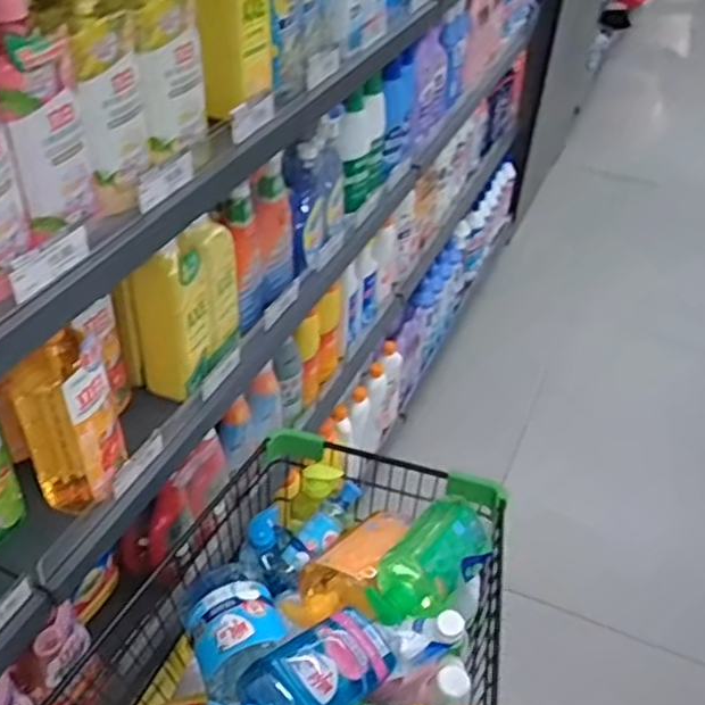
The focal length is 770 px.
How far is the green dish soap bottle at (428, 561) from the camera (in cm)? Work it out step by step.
Endpoints: (477, 510), (378, 621)
Real size ≈ 19.9 cm
Apparent size = sqrt((477 - 378)^2 + (621 - 510)^2) = 149 px
Distance = focal length * real size / apparent size = 770 * 19.9 / 149 = 102.8 cm
